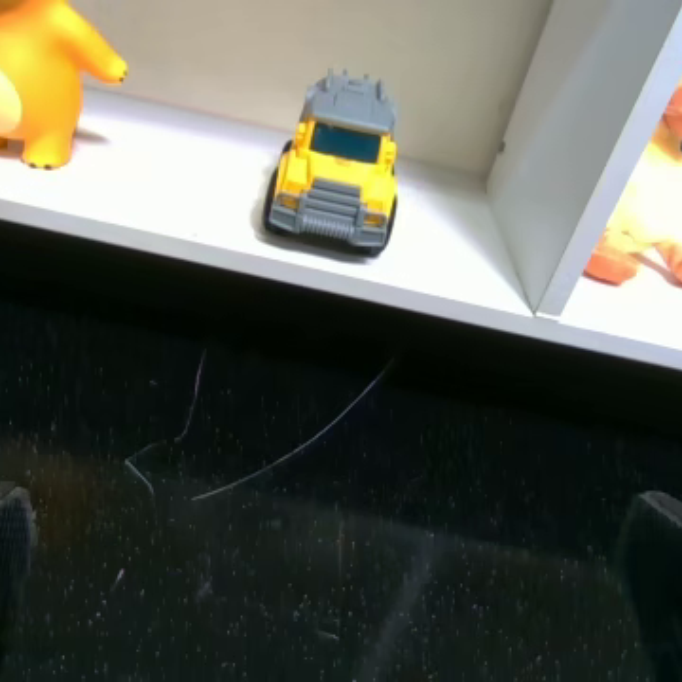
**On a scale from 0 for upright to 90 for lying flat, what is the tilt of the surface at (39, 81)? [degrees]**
8°

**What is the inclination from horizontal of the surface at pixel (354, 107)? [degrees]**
11°

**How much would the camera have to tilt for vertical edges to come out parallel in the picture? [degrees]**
34°

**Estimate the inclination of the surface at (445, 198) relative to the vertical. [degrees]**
90°

